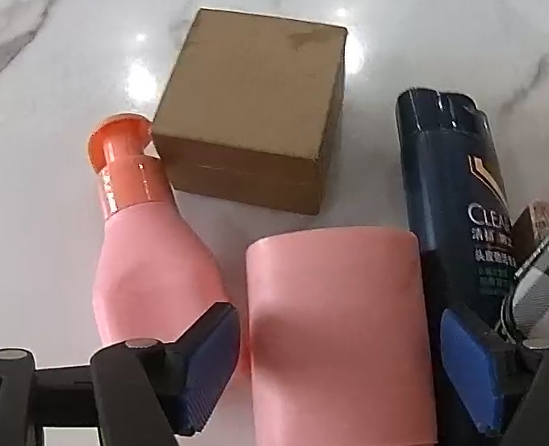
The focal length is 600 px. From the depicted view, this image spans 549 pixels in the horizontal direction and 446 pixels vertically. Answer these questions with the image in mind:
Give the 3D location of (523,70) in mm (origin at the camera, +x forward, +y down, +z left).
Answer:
(252, -69, -113)

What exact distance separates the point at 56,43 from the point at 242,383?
0.617ft

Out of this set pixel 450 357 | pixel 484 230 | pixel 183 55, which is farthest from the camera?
pixel 183 55

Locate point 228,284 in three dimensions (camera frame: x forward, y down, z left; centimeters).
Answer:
(22.4, 2.3, 1.7)

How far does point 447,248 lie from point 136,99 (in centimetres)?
15.1

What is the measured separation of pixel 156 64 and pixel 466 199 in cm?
15.4

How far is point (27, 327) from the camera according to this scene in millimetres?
221

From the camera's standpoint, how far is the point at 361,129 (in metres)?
0.246

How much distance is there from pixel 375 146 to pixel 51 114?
14.6 cm

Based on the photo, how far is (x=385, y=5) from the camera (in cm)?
27.3

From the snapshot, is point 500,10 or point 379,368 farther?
point 500,10

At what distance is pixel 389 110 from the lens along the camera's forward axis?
248 millimetres

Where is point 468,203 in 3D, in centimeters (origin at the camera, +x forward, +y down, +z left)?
(19.2, -0.6, -6.4)

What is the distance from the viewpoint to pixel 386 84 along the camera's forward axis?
0.833ft

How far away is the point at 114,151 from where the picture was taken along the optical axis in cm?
20.6

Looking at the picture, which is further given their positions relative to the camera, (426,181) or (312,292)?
(426,181)

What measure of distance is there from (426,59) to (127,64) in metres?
0.138

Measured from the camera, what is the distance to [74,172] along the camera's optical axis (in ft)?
0.811

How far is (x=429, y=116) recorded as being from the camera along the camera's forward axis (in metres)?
0.206

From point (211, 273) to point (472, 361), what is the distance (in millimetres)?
92

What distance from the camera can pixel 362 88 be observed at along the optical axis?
0.254 m

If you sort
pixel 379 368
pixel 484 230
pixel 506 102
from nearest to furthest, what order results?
pixel 379 368 < pixel 484 230 < pixel 506 102

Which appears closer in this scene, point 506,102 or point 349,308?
point 349,308
